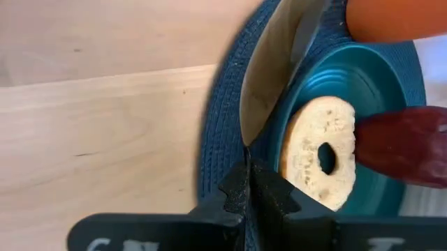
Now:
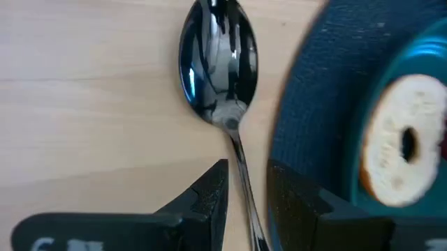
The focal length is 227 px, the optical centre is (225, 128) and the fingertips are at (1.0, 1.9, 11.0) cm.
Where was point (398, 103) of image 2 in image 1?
[310, 123]
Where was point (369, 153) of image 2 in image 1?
[290, 173]
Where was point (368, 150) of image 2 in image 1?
[288, 171]
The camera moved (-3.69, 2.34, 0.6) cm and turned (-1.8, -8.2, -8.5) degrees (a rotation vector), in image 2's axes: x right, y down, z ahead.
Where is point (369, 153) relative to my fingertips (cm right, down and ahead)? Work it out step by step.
Match in image 1: (290, 173)
Lens distortion: small
With the camera's turn undone = (290, 173) rotated by (1.8, 8.2, 8.5) degrees = (319, 180)
Parallax in x = 319 - 369 = -50 px
Pixels from centre = 319 - 225 = 94 px
Depth = (focal length · move right - pixels from centre · move ahead) / parallax = (227 · (-3.69) - 94 · 0.6) / (-50) = (-837.63 - 56.4) / (-50) = -894.03 / (-50) = 17.9 cm
Right of the camera = (x - centre x) · depth / focal length = (369 - 225) · 17.9 / 227 = 11.4 cm
Down from the camera = (y - centre y) · depth / focal length = (153 - 128) · 17.9 / 227 = 2.0 cm
From the fingertips = (right, down, depth) - fingertips = (11.4, 2.0, 17.9) - (1.0, 1.9, 11.0) = (10.4, 0.1, 6.9) cm
Would closing now pinch that exact spot? no
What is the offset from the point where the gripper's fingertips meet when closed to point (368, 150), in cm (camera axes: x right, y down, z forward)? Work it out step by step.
Match in image 1: (288, 171)
Lens distortion: small
With the camera's turn undone = (288, 171) rotated by (1.8, 8.2, 8.5) degrees = (317, 177)
Parallax in x = 317 - 368 = -51 px
Pixels from centre = 317 - 225 = 92 px
Depth = (focal length · move right - pixels from centre · move ahead) / parallax = (227 · (-3.69) - 92 · 0.6) / (-51) = (-837.63 - 55.2) / (-51) = -892.83 / (-51) = 17.5 cm
Right of the camera = (x - centre x) · depth / focal length = (368 - 225) · 17.5 / 227 = 11.0 cm
Down from the camera = (y - centre y) · depth / focal length = (150 - 128) · 17.5 / 227 = 1.7 cm
From the fingertips = (right, down, depth) - fingertips = (11.0, 1.7, 17.5) - (1.0, 1.9, 11.0) = (10.0, -0.2, 6.5) cm
Would closing now pinch that exact spot? no
